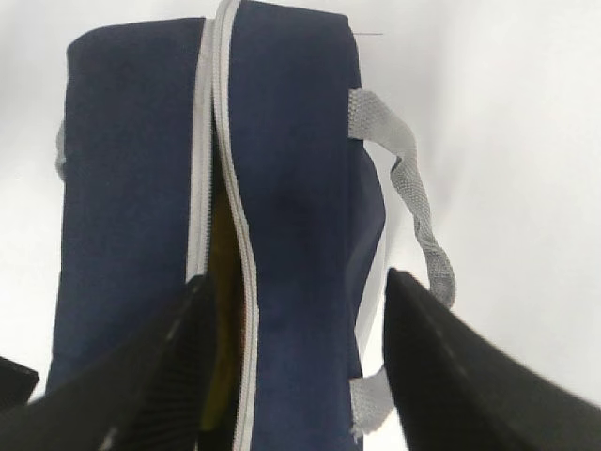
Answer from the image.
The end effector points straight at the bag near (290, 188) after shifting 0.2 centimetres to the left and 1.6 centimetres up.
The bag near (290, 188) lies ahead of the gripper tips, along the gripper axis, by 4.1 centimetres.
